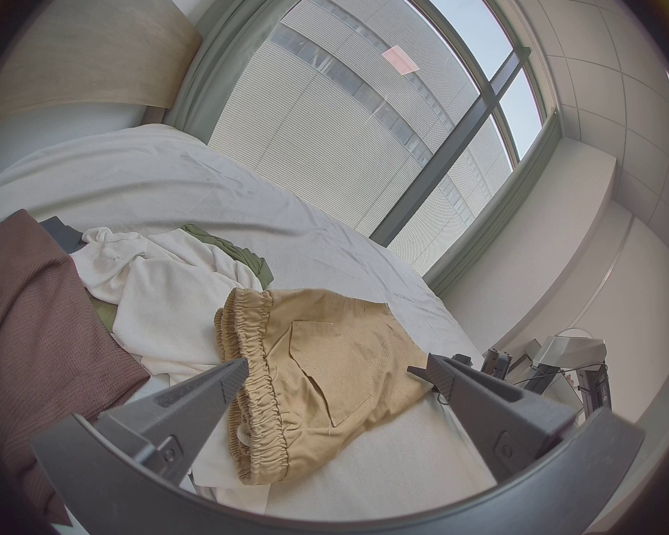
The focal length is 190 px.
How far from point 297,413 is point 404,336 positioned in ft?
1.221

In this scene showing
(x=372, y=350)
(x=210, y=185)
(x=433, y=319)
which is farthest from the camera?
(x=433, y=319)

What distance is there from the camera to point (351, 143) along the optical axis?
3.527 ft

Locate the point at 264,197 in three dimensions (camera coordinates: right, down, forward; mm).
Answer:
(-261, -259, 662)

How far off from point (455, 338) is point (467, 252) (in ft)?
3.918

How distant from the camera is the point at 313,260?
0.513 metres

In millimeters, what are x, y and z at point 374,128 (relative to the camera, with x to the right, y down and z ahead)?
(262, -897, 1056)

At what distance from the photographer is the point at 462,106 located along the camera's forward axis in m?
1.047

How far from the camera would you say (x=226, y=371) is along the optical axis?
7.3 centimetres

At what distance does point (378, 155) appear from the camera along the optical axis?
1168mm

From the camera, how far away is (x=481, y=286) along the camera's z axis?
1.657 meters

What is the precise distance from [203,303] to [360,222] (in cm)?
135.4

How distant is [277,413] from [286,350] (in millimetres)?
68

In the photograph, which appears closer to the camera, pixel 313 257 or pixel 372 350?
pixel 372 350

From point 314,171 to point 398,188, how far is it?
0.663m

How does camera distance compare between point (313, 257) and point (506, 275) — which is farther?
point (506, 275)

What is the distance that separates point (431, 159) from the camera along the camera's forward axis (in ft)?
4.162

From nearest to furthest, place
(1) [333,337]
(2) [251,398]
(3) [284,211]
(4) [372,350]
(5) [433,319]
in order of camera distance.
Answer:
(2) [251,398], (1) [333,337], (4) [372,350], (3) [284,211], (5) [433,319]

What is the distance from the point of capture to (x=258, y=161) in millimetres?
975

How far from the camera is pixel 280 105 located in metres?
0.838

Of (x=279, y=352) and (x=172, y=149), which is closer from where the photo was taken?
(x=279, y=352)

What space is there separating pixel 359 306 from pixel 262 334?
0.930ft

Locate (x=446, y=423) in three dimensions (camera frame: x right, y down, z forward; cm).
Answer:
(23.7, 33.2, 30.0)
